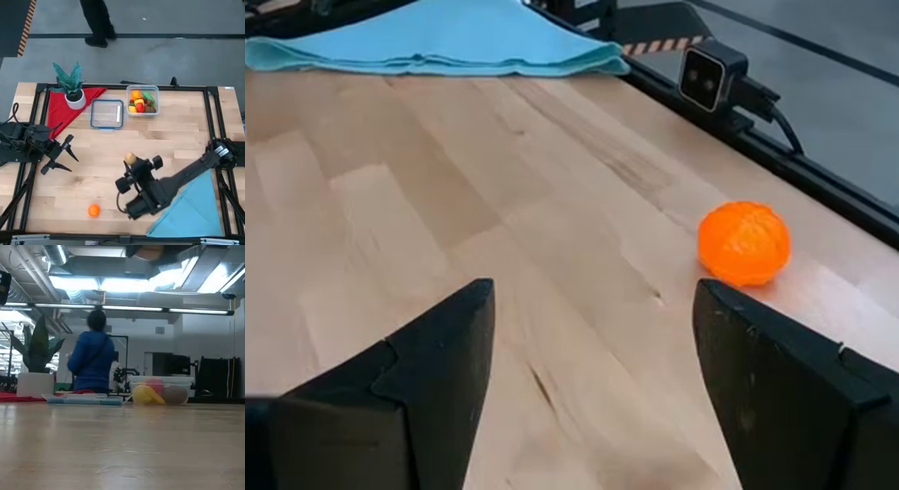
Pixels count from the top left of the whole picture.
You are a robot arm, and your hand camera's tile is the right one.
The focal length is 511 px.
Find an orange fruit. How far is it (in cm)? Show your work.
Position in the image: (744, 244)
Opposite edges: (696, 245), (791, 245)
Apparent span = 791 - 696 = 95 px
Actual span ≈ 5.2 cm
Distance = focal length × actual span / apparent span = 511 × 5.2 / 95 = 28.0 cm
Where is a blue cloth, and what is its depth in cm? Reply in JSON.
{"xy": [428, 39], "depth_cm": 56.5}
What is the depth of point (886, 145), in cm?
162.6
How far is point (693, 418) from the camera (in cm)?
25.0
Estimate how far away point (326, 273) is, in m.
0.340
